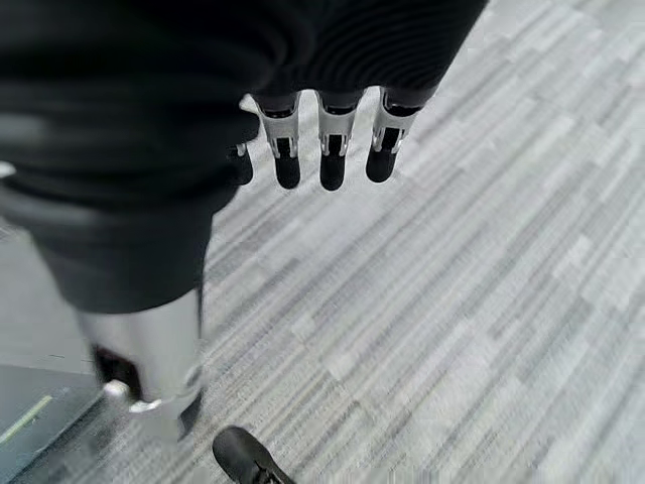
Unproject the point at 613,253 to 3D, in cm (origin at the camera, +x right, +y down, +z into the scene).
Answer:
(61.7, -0.2, 63.5)

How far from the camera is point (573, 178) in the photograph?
702mm

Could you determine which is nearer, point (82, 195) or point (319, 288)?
point (82, 195)

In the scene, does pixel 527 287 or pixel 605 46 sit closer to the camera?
pixel 527 287

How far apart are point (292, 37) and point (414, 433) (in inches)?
24.17

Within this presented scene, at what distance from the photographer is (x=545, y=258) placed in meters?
0.640

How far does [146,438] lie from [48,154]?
0.637 metres

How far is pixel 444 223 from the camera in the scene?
2.232ft

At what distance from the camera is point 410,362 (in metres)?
0.576

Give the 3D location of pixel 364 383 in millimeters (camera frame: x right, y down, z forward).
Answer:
(104, 228, 566)

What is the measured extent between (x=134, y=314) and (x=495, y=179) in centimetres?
79.9

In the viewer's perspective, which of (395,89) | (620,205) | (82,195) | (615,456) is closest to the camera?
(82,195)

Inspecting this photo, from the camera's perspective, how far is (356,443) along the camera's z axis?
0.534 metres

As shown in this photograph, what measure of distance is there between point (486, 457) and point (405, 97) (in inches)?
24.64

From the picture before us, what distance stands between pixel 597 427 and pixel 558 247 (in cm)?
32.8

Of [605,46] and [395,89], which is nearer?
[395,89]

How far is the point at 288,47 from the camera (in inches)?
2.37

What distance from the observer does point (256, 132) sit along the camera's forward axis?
0.068 meters

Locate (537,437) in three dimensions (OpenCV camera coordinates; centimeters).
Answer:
(38.3, 30.1, 52.3)

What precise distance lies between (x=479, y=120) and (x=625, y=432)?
0.682 meters

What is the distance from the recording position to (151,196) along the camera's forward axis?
63mm

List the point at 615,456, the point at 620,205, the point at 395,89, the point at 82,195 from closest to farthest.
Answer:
the point at 82,195 → the point at 395,89 → the point at 615,456 → the point at 620,205

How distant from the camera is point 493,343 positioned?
0.582 metres
